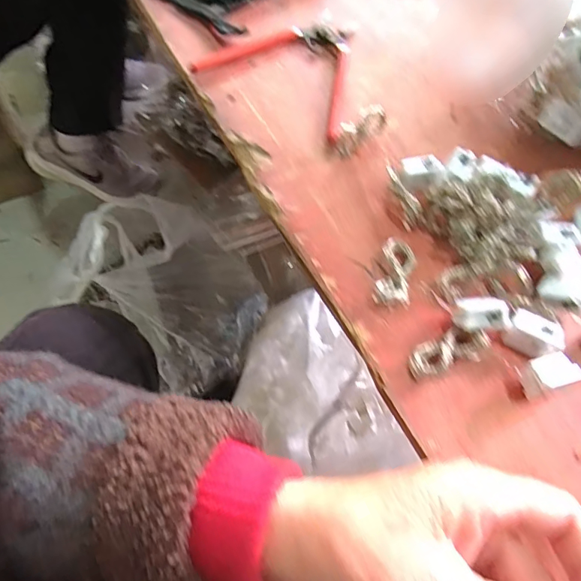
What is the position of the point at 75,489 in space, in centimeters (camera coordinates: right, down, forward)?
(-9.3, 8.6, 19.9)

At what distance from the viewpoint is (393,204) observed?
1.036 feet

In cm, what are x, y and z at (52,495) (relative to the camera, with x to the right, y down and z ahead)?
(-10.2, 8.8, 19.8)

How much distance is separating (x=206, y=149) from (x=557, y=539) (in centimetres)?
68.5

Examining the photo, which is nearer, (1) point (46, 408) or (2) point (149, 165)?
(1) point (46, 408)

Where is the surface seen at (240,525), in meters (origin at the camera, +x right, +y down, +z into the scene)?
(-0.019, 0.089, 0.176)

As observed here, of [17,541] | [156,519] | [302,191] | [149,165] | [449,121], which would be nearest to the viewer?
[156,519]

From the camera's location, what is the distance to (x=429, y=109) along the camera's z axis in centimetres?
37.0

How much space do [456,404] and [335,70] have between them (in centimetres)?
28.5

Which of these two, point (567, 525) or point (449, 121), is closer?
point (567, 525)

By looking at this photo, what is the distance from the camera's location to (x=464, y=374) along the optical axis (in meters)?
0.262

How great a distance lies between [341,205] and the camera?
12.38 inches

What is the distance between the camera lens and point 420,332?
27.2cm

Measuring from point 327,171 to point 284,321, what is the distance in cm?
44.1

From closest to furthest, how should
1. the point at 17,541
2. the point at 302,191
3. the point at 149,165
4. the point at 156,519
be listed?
the point at 156,519 < the point at 17,541 < the point at 302,191 < the point at 149,165

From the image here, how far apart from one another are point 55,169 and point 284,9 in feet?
2.273

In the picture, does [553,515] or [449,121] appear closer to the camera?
[553,515]

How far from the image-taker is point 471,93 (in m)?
0.375

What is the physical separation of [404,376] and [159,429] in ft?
0.446

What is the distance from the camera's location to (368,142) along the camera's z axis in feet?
1.103

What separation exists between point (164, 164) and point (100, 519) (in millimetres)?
932

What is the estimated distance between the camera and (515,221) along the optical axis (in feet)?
0.961

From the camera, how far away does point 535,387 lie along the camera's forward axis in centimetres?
24.7
